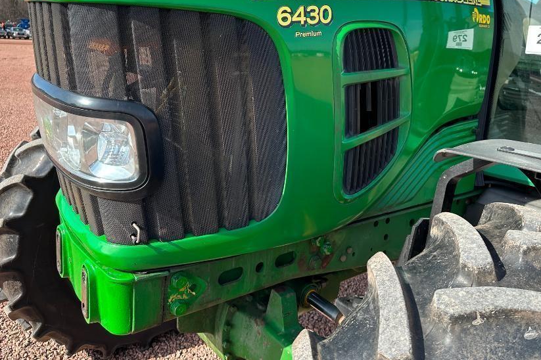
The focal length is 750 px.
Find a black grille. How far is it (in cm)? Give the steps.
Position in the image: (187, 105)
Edges: (82, 4), (268, 214)
Span in pixels = √((268 - 82)² + (214 - 4)²) = 281 px
Real span ≈ 87.7 cm
Depth = focal length · real span / span in pixels = 750 · 87.7 / 281 = 234.1 cm
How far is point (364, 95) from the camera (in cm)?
266.0
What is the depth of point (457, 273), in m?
2.164
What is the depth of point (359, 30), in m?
2.587
